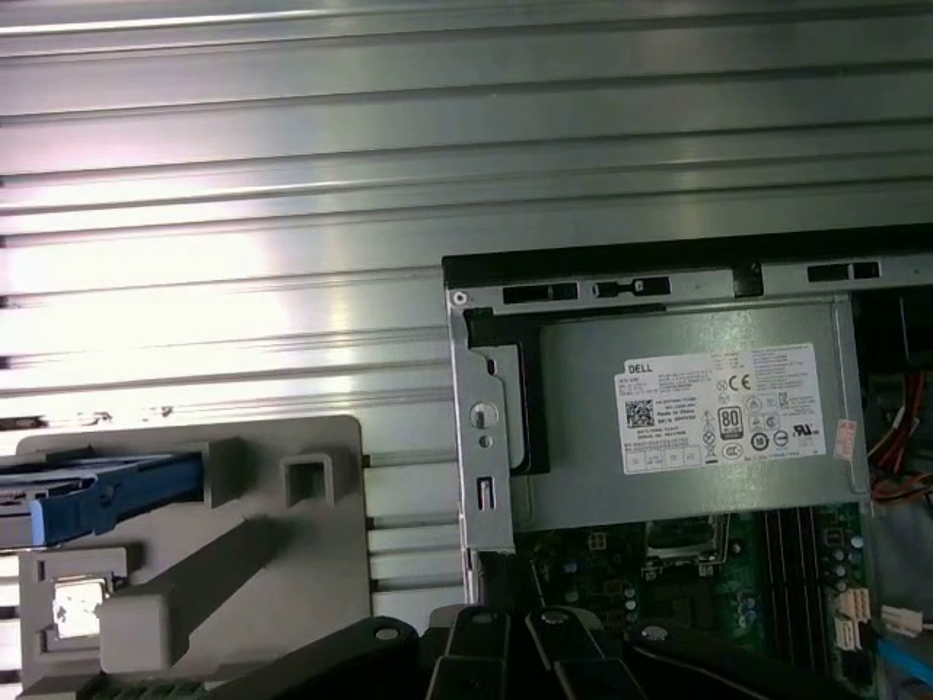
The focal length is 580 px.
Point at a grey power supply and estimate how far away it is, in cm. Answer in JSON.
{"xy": [685, 423], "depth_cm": 21.5}
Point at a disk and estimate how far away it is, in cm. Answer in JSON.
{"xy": [102, 498], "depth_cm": 23.5}
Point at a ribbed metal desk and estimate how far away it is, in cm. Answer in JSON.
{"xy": [439, 146], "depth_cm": 38.2}
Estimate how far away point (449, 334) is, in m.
0.204
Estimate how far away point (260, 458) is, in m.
0.364
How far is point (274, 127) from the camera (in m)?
0.381
